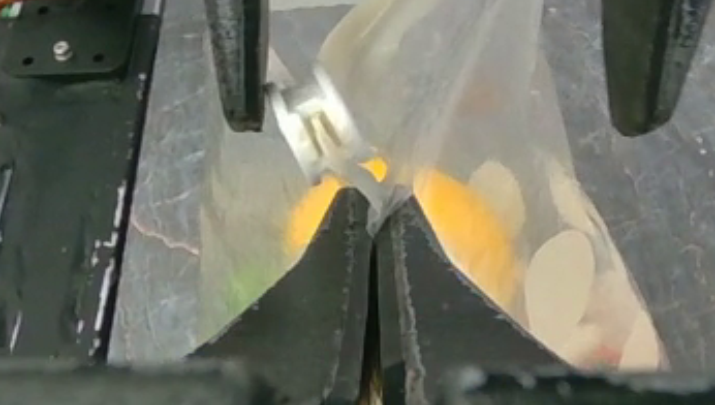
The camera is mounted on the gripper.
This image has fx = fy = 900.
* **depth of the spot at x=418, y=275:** 10.3 centimetres
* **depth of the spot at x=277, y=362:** 7.9 centimetres
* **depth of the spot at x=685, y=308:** 40.5 centimetres
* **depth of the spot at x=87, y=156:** 47.0 centimetres
